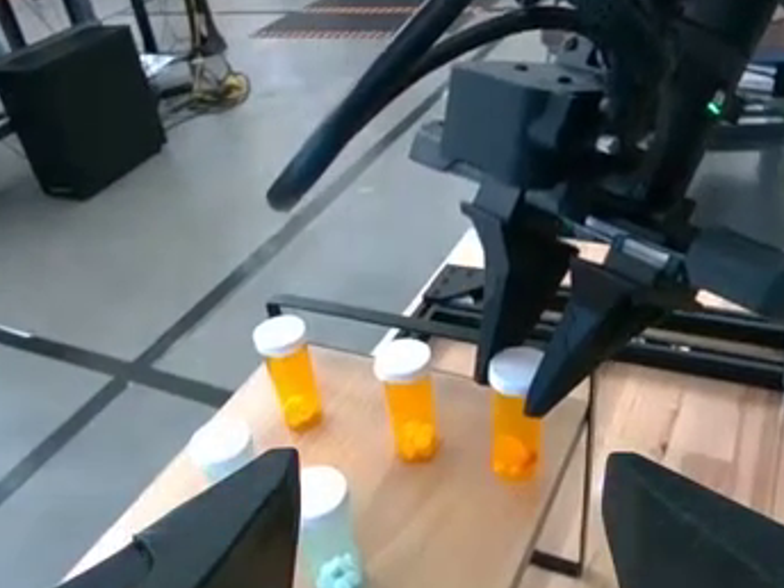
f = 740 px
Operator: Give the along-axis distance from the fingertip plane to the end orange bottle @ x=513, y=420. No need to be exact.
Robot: About 8 inches
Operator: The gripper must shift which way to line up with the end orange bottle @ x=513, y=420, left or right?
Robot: Right
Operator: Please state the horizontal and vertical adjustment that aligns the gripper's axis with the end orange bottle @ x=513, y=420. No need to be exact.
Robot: Right 2 inches, then down 3 inches
